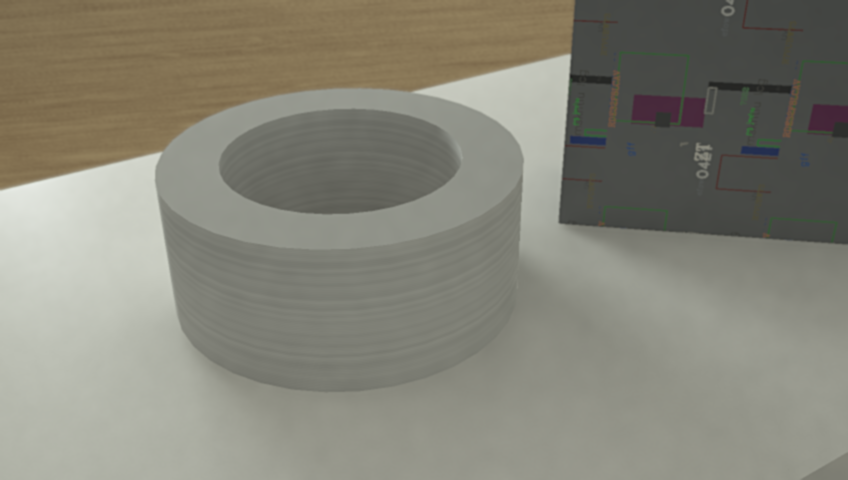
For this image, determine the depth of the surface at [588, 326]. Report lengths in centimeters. approx. 30.7 cm
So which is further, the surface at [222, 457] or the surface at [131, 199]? the surface at [131, 199]
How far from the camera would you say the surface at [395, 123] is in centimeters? approx. 33.6 cm
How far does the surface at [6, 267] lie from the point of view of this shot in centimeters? approx. 33.9 cm
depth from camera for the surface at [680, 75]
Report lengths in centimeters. approx. 32.7 cm
